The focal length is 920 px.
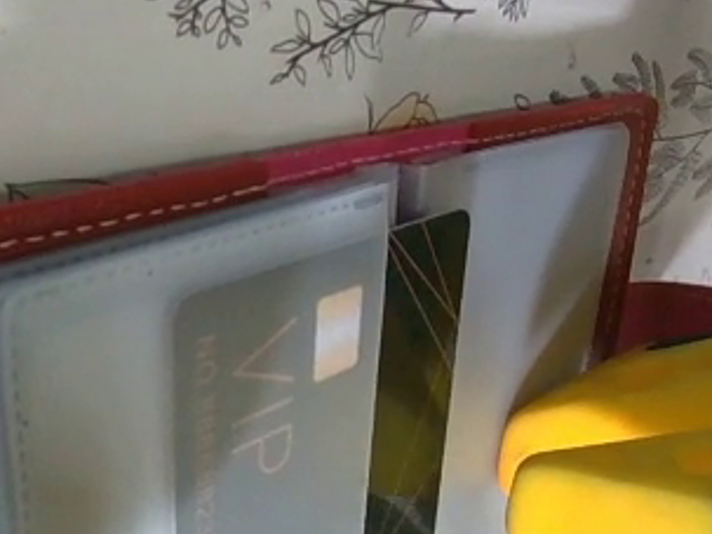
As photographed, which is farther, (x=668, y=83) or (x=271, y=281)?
(x=668, y=83)

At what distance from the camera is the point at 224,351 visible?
0.101 metres

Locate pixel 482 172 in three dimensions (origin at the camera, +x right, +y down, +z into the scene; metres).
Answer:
(0.018, -0.013, 0.138)

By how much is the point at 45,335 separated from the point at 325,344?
0.041 metres

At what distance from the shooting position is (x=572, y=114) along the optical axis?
0.524 ft

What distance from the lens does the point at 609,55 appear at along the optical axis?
17.2 centimetres

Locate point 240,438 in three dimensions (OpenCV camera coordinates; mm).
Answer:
(-14, 20, 106)

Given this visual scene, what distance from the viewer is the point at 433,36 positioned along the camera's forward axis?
0.131 m

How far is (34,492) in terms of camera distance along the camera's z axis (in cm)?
8.5

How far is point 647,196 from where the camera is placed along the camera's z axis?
20.3 centimetres

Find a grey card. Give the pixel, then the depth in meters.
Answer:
(271,429), 0.111 meters

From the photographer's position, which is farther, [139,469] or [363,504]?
[363,504]

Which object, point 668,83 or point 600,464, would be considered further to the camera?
point 668,83

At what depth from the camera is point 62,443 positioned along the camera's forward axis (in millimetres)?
86

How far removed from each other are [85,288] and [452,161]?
0.207ft

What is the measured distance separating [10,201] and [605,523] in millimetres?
95

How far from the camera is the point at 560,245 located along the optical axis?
0.164 metres

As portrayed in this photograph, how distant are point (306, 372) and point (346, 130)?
3.2 cm
